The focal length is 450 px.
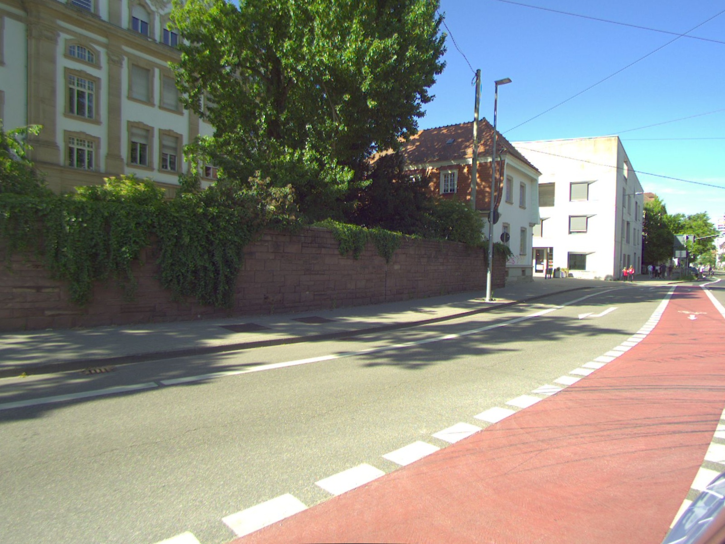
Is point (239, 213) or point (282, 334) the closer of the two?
point (282, 334)

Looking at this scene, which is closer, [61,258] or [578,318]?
[61,258]

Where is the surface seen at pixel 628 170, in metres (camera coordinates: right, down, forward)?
(29.83, -10.91, 50.70)

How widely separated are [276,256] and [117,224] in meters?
4.00

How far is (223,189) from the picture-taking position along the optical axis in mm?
11514

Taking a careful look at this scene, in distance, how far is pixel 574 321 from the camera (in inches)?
499

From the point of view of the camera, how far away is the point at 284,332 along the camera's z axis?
9.55 m

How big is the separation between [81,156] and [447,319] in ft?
92.9

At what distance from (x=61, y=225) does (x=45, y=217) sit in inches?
12.0

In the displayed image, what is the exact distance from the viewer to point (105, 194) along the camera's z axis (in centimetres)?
961

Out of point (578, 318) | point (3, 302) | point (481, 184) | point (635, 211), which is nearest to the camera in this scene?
point (3, 302)

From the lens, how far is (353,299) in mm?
14612

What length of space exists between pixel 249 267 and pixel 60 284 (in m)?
4.12

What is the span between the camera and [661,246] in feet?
228

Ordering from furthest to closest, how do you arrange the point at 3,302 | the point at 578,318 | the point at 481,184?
1. the point at 481,184
2. the point at 578,318
3. the point at 3,302

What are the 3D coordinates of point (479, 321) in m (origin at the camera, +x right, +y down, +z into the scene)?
(3.25, 1.33, 12.57)

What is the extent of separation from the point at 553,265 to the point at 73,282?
157 ft

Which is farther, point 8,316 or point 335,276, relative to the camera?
point 335,276

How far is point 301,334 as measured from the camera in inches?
374

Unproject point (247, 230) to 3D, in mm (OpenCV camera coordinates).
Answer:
(-2908, -1003, 11330)

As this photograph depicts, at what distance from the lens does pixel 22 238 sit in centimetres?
856

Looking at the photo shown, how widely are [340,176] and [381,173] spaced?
13.2 feet

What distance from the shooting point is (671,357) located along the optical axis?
7.71 metres
